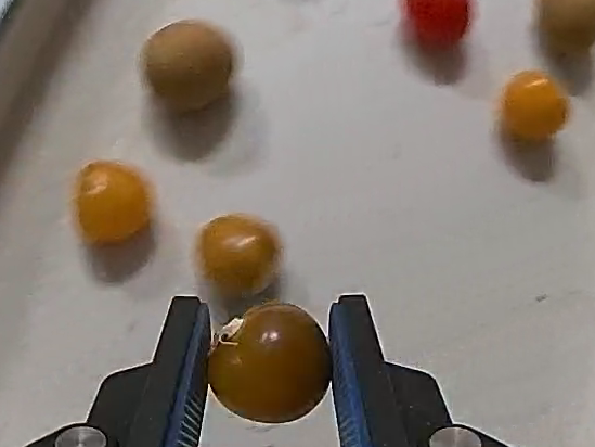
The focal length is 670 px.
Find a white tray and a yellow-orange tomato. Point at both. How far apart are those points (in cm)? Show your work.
White tray: at (542, 281), depth ≈ 19.1 cm
Yellow-orange tomato: at (114, 207), depth ≈ 16.7 cm
Offset across the image ≈ 12.6 cm
Depth offset = 19.1 − 16.7 = 2.4 cm
Total distance = √(offset across the image² + depth offset²) = √(12.6² + 2.4²) = 12.8 cm
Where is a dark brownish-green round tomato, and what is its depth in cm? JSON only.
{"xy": [271, 364], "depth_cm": 11.0}
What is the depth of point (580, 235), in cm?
19.7
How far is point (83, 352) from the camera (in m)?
0.17
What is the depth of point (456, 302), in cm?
18.6
